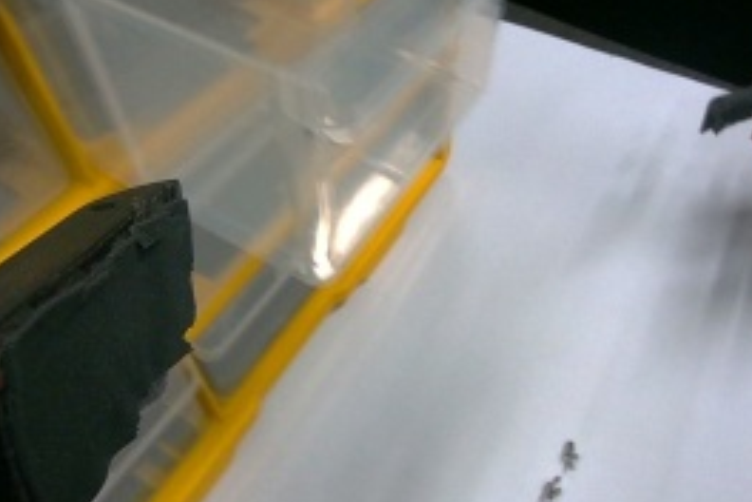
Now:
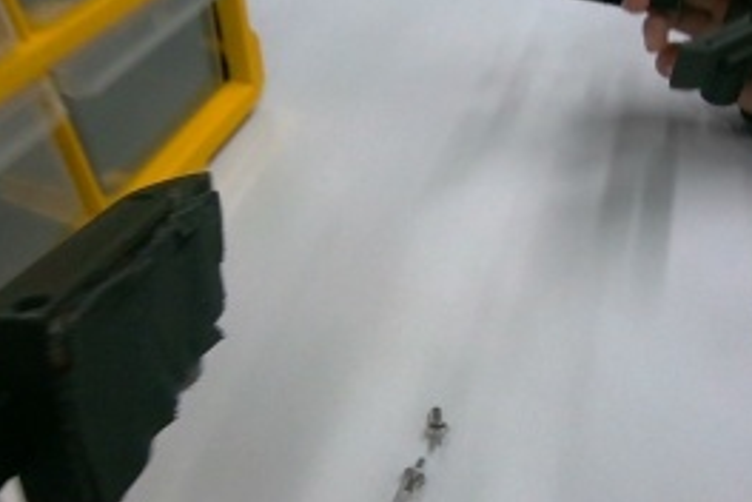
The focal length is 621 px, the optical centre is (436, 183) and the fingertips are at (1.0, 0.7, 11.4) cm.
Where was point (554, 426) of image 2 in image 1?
[656, 469]
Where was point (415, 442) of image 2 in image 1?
[554, 463]
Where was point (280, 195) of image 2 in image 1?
[458, 254]
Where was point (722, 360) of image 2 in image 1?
out of view
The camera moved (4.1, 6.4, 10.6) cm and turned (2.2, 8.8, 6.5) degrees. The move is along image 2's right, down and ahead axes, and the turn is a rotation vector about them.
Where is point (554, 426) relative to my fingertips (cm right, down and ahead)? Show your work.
In image 1: (656, 469)
Lens distortion: small
With the camera's turn undone = (656, 469) rotated by (-2.2, -8.8, -6.5) degrees = (587, 464)
Parallax in y = 464 − 426 = 38 px
Pixels from centre = 464 − 183 = 281 px
Depth = (focal length × move down − pixels from centre × move ahead) ÷ parallax = (621 × 6.4 − 281 × 10.6) ÷ 38 = (3974.4 − 2978.6) ÷ 38 = 995.8 ÷ 38 = 26.2 cm
Right of the camera = (x − centre x) × depth ÷ focal length = (554 − 436) × 26.2 ÷ 621 = 5.0 cm
Down from the camera = (y − centre y) × depth ÷ focal length = (426 − 183) × 26.2 ÷ 621 = 10.3 cm
From the fingertips = (right, down, depth) − fingertips = (5.0, 10.3, 26.2) − (1.0, 0.7, 11.4) = (4.0, 9.6, 14.8) cm
Would the fingertips close on that exact spot? no
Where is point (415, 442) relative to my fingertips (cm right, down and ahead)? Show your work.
In image 1: (554, 463)
Lens distortion: small
With the camera's turn undone = (554, 463) rotated by (-2.2, -8.8, -6.5) degrees = (491, 476)
Parallax in x = 491 − 415 = 76 px
Pixels from centre = 491 − 436 = 55 px
Depth = (focal length × move right − pixels from centre × move ahead) ÷ parallax = (621 × 4.1 − 55 × 10.6) ÷ 76 = (2546.1 − 583) ÷ 76 = 1963.1 ÷ 76 = 25.8 cm
Right of the camera = (x − centre x) × depth ÷ focal length = (415 − 436) × 25.8 ÷ 621 = -0.9 cm
Down from the camera = (y − centre y) × depth ÷ focal length = (442 − 183) × 25.8 ÷ 621 = 10.8 cm
From the fingertips = (right, down, depth) − fingertips = (-0.9, 10.8, 25.8) − (1.0, 0.7, 11.4) = (-1.9, 10.1, 14.4) cm
Would the fingertips close on that exact spot? no
